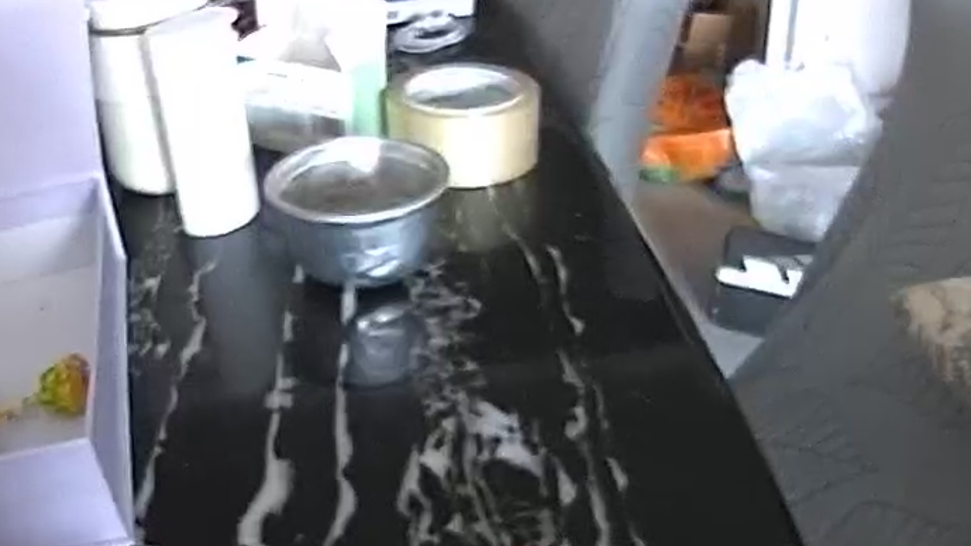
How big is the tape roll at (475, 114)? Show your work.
Actual size ≈ 9.7 cm
Edge pixels: (386, 124), (537, 124)
Size in the image = 537 - 386 = 151 px
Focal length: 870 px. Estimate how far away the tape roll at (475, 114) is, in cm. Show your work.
Depth = focal length · actual size / size in the image = 870 · 9.7 / 151 = 55.9 cm
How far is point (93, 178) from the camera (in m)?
0.469
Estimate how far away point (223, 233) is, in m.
0.527
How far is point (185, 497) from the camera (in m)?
0.355
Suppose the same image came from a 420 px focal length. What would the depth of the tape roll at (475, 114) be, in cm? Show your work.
Depth = focal length · actual size / size in the image = 420 · 9.7 / 151 = 27.0 cm
